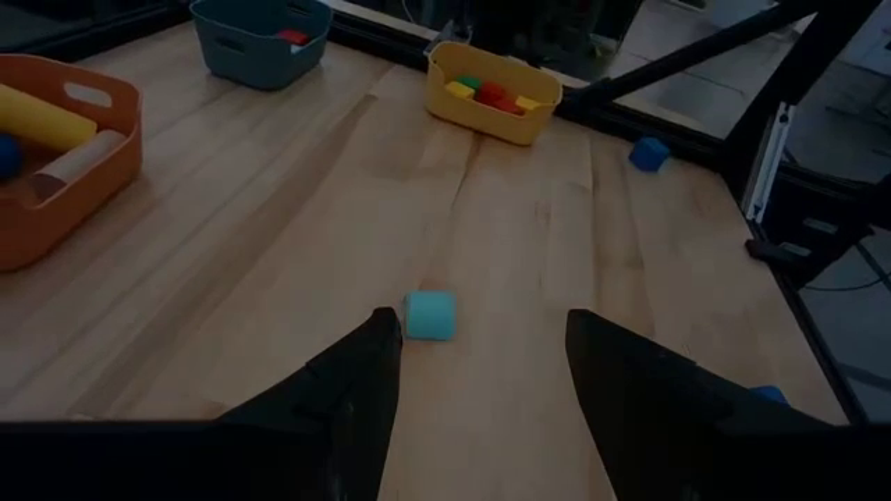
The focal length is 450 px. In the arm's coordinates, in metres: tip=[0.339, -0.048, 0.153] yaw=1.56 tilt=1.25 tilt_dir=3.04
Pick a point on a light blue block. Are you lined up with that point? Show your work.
Light blue block: pixel (430, 316)
Going straight down, the gripper lands: below the picture
Gap right in the picture: about 0.014 m
Gap up in the picture: about 0.127 m
Picture right, in the arm's axes = (cos(yaw), sin(yaw)) = (cos(1.56), sin(1.56)) = (0.011, 1.000)
Picture up, in the arm's axes = (-sin(yaw), cos(yaw)) = (-1.000, 0.011)
Move = gap right * picture right + gap up * picture up = 0.014 * (0.011, 1.000) + 0.127 * (-1.000, 0.011) = (-0.127, 0.015) m
Goal = tip + move = (0.339, -0.048) + (-0.127, 0.015) = (0.212, -0.033) m
Distance to move = sqrt((-0.127)^2 + 0.015^2) = 0.128 m
Lined up (within 0.02 m)? 0.128 >= 0.02, so no
